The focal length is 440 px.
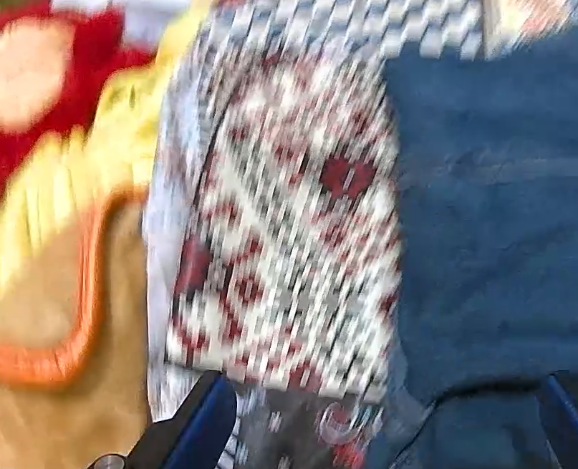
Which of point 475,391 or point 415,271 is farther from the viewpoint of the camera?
point 415,271

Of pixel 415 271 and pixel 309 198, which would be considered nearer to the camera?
pixel 415 271

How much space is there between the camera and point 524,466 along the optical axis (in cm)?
12.1

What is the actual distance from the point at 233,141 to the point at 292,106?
50mm

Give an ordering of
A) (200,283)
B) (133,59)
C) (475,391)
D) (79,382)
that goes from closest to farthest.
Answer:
(475,391)
(79,382)
(200,283)
(133,59)

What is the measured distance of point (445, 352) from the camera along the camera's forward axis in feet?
0.518

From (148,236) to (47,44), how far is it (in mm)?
330

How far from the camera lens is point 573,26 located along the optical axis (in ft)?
0.712

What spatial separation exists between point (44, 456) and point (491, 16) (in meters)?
0.387

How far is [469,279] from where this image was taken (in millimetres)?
169

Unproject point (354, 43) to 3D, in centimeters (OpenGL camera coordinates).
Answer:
(4.1, 13.4, -28.6)

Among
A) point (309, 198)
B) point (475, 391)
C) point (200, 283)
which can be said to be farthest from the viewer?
point (309, 198)

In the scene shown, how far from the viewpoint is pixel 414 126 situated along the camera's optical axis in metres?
0.219

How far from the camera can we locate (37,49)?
1.265 ft

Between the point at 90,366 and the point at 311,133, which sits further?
the point at 311,133

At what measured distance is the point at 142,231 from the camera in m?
0.226

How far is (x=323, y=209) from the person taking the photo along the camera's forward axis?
25.6 centimetres

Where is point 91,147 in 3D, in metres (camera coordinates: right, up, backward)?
(-0.139, 0.060, -0.279)

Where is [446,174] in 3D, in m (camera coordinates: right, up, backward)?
(0.074, 0.029, -0.199)

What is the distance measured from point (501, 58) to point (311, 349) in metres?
0.199

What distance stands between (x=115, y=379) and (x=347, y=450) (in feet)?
0.370

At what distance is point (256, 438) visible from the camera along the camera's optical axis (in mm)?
201

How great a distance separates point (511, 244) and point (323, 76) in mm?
172
